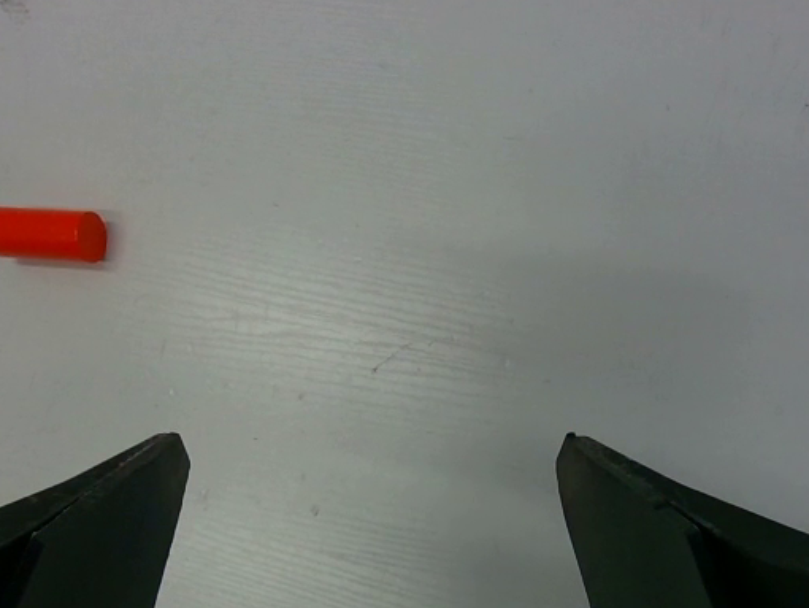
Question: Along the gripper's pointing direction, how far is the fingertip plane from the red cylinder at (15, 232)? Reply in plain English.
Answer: 14.7 cm more.

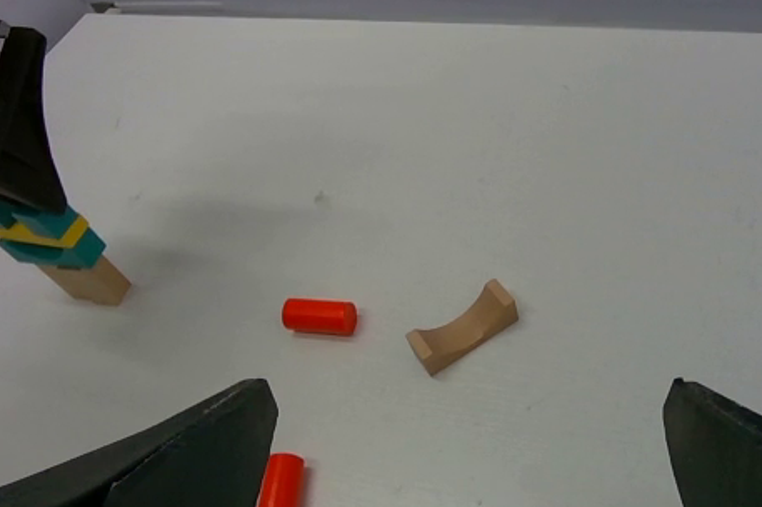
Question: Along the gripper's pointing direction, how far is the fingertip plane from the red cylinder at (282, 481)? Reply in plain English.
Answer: 9.8 cm more.

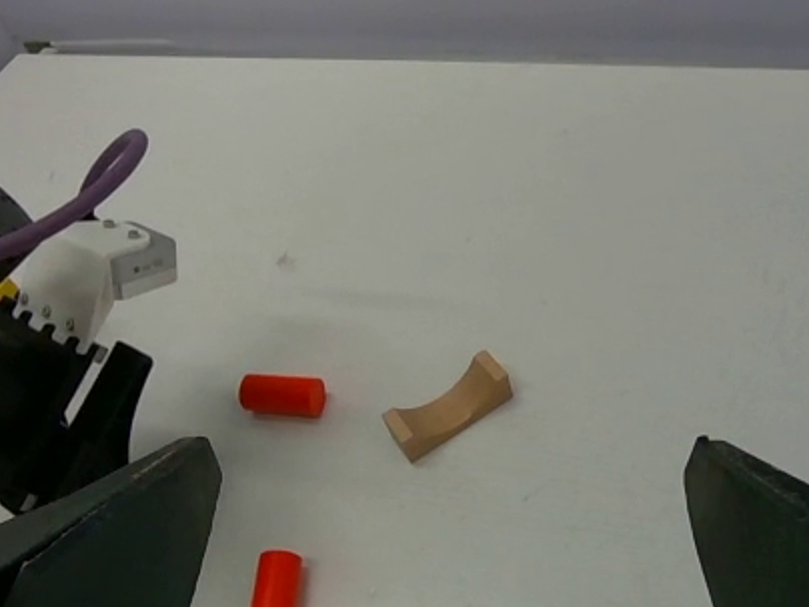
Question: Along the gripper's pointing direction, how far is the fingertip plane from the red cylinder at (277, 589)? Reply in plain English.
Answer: 9.0 cm more.

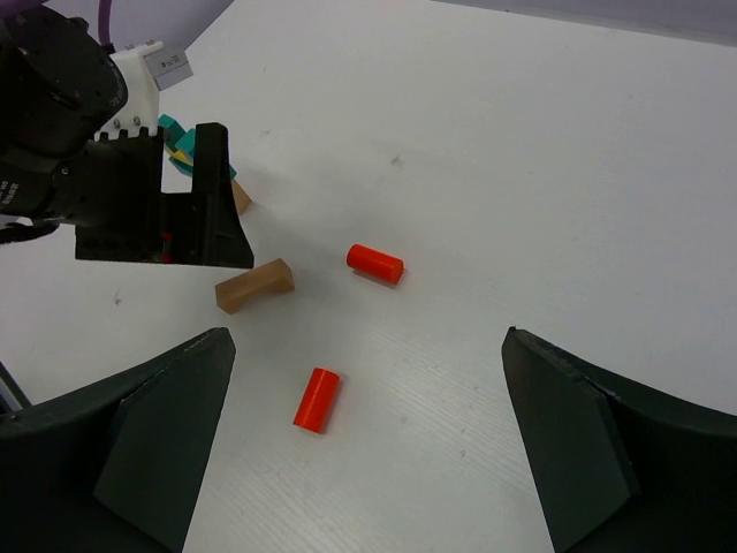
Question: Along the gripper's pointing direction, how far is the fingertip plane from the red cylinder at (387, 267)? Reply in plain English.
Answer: 19.1 cm more.

